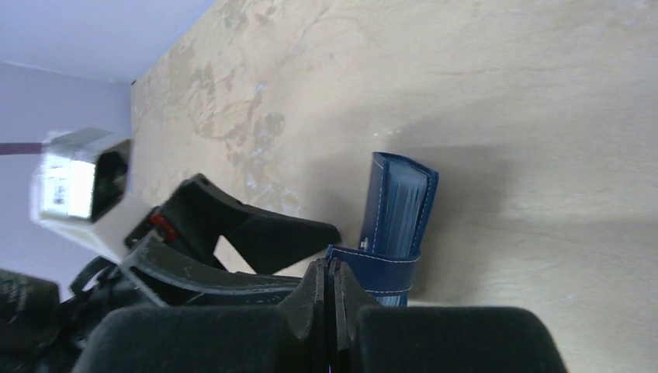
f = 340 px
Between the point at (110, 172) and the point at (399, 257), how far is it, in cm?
Close to 16.5 centimeters.
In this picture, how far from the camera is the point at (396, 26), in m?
0.233 meters, roughly.
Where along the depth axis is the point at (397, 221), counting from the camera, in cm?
Depth: 17.2 centimeters.
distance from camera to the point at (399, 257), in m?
0.173 meters.
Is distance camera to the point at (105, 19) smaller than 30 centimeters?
no
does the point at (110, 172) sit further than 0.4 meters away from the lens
no
